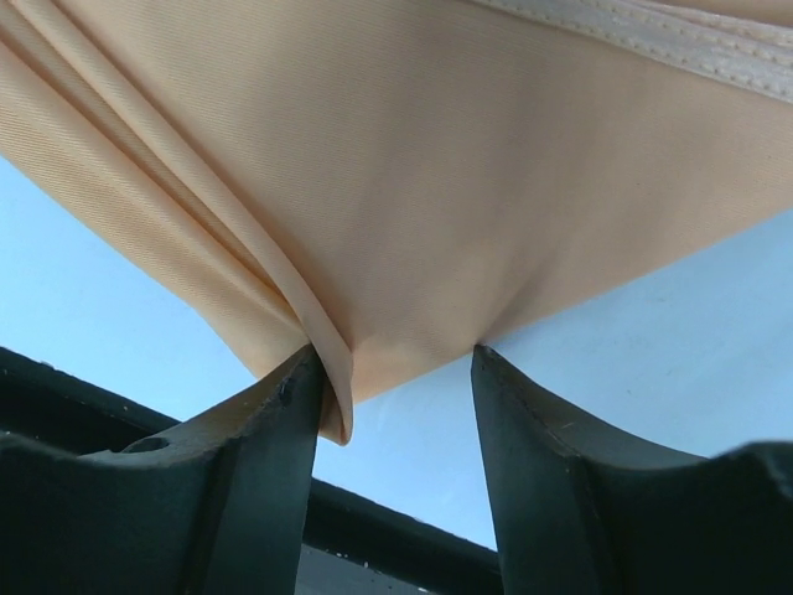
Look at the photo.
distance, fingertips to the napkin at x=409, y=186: 5.2 centimeters
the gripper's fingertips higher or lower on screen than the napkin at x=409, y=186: lower
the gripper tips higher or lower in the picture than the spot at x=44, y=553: higher
